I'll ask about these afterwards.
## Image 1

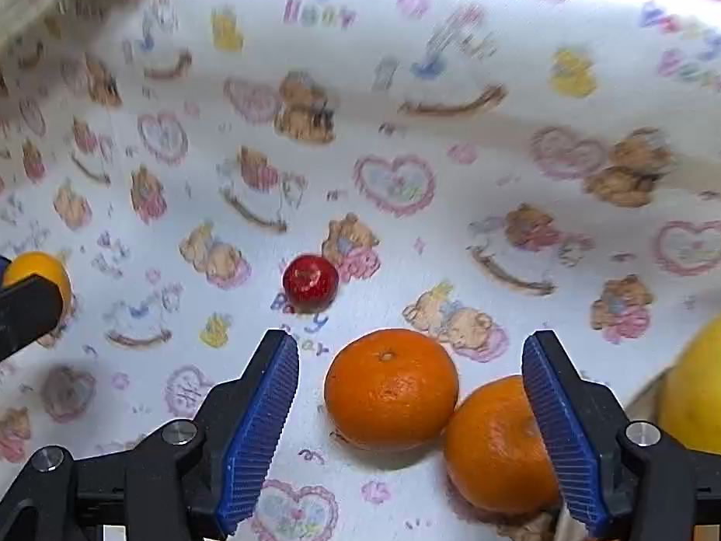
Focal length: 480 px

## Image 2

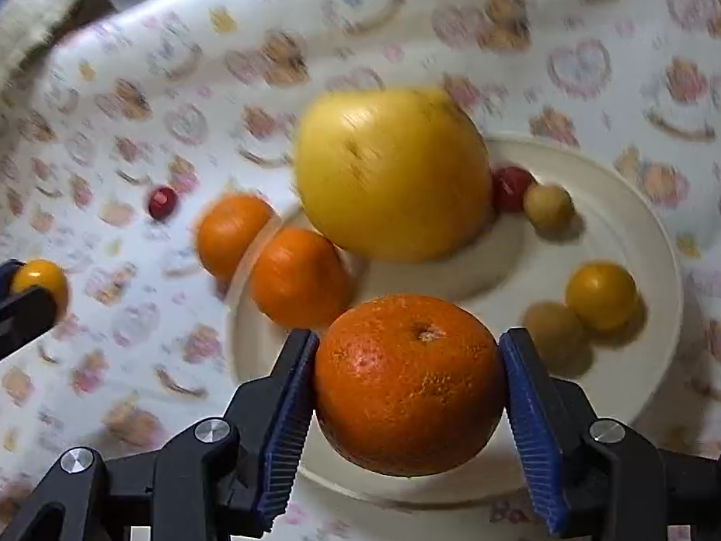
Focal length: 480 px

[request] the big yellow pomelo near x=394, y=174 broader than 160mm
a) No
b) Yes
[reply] a)
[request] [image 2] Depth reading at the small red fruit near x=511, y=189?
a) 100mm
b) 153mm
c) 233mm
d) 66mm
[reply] c)
